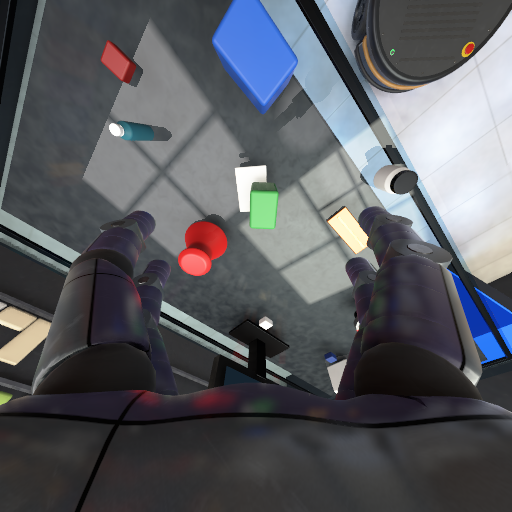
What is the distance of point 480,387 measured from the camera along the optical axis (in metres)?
1.49

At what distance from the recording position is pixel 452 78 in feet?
3.46

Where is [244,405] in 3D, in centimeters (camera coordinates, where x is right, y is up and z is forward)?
(-0.2, -2.3, 2.9)

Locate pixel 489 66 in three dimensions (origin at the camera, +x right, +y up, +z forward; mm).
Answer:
(1310, 1063, 1027)

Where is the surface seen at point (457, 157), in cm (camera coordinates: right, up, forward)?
(138.9, 67.9, 126.2)

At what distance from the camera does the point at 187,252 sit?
501mm

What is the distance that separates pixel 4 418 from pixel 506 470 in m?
0.07

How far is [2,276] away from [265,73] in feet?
7.98

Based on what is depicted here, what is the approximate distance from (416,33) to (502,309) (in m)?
1.59

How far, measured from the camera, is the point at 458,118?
115.0cm

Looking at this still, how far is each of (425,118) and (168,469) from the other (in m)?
1.80

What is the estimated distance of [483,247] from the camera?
1.62 m

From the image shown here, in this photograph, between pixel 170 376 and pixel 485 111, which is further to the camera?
pixel 485 111

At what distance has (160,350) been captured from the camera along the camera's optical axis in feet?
0.30

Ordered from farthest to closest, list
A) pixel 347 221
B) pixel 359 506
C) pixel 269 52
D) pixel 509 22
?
pixel 509 22
pixel 347 221
pixel 269 52
pixel 359 506

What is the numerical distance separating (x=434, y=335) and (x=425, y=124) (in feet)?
5.76

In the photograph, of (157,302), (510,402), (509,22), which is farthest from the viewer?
(510,402)

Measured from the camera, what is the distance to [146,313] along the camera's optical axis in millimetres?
108

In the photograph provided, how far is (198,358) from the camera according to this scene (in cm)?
223.0

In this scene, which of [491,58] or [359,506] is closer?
[359,506]

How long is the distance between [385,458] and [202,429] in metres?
0.03

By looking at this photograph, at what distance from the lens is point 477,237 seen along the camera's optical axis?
5.160ft

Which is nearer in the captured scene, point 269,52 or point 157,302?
point 157,302
